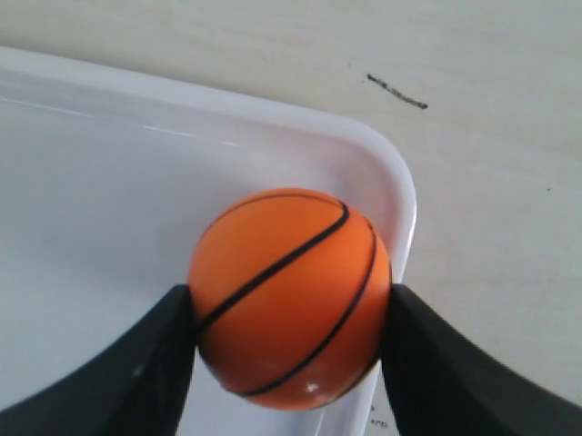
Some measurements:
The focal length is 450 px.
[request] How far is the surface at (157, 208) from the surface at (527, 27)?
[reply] 138 mm
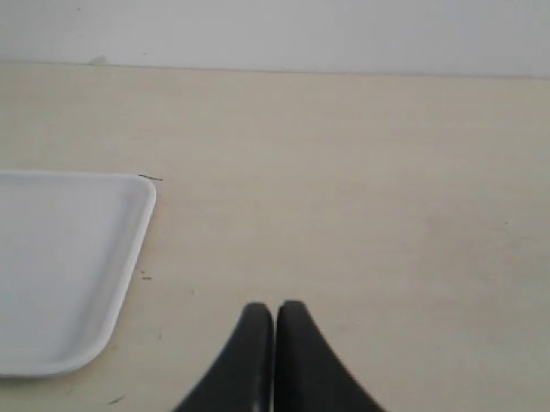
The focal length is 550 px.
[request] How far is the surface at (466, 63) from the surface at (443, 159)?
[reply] 203 mm
